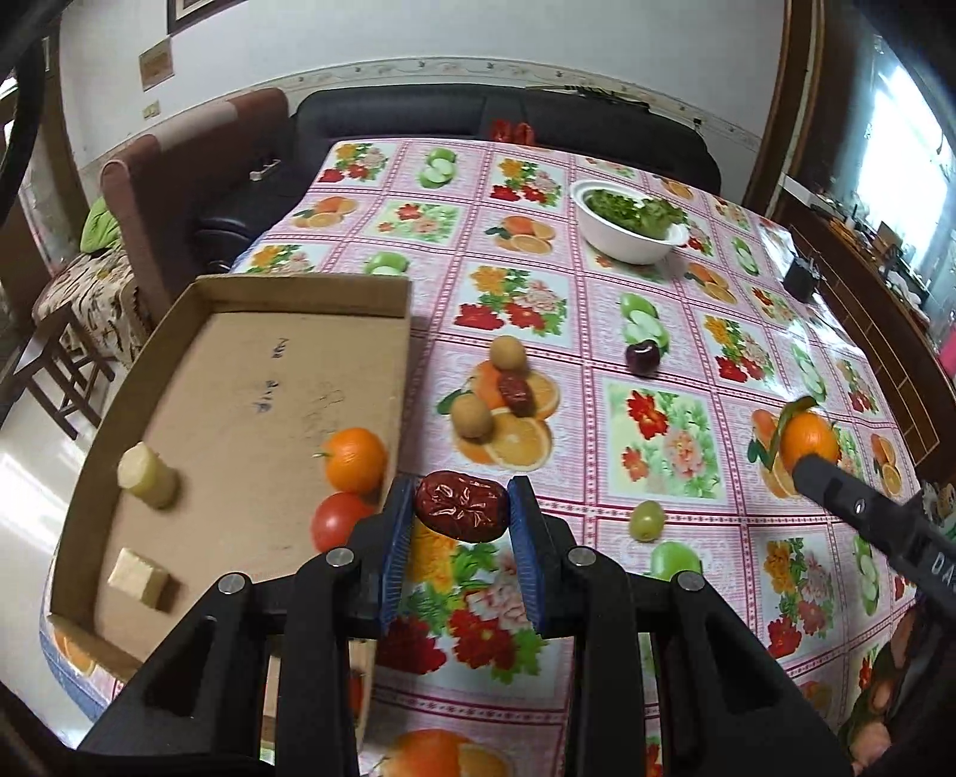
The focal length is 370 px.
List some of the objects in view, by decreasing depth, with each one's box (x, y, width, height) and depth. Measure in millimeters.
1. black leather sofa: [191, 84, 530, 187]; 1089 mm
2. orange fruit: [501, 215, 34, 20]; 406 mm
3. orange fruit: [308, 213, 35, 15]; 392 mm
4. orange fruit: [510, 234, 42, 21]; 380 mm
5. green leafy vegetable: [585, 189, 102, 51]; 343 mm
6. white bowl: [570, 179, 120, 86]; 341 mm
7. orange fruit: [470, 360, 36, 51]; 261 mm
8. orange fruit: [526, 371, 34, 49]; 256 mm
9. cardboard box: [49, 274, 361, 406]; 232 mm
10. orange fruit: [484, 408, 68, 64]; 229 mm
11. orange fruit: [320, 427, 67, 67]; 178 mm
12. red tomato: [310, 492, 64, 61]; 158 mm

